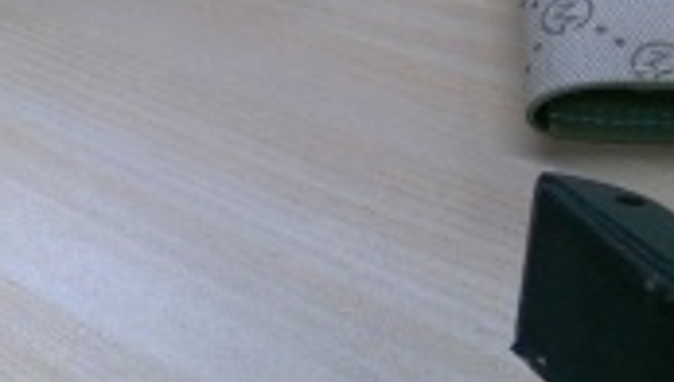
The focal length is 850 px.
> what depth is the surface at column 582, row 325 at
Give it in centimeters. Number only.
9.6
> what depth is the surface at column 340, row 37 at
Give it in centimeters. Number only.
18.5
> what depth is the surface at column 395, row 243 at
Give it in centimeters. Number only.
16.0
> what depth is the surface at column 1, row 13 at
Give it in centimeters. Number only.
19.5
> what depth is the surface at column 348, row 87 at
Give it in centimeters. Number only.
17.8
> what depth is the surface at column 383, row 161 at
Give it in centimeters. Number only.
16.9
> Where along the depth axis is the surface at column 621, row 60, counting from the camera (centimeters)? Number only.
15.5
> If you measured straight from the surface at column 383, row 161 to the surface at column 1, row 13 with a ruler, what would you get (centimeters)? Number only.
10.1
